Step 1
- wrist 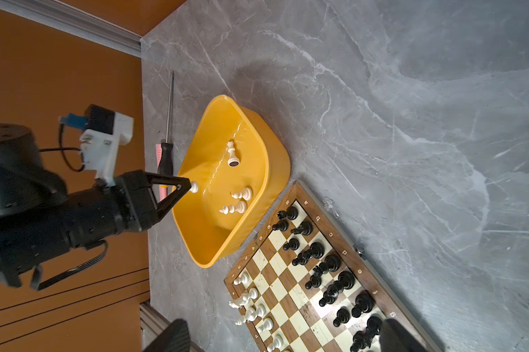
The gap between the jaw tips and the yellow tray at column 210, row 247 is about 14.3 inches.
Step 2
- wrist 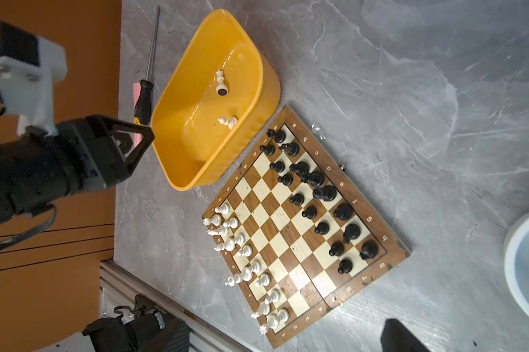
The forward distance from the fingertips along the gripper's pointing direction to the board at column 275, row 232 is 8.9 inches.
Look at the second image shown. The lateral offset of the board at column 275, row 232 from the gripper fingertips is 0.4 inches to the left.
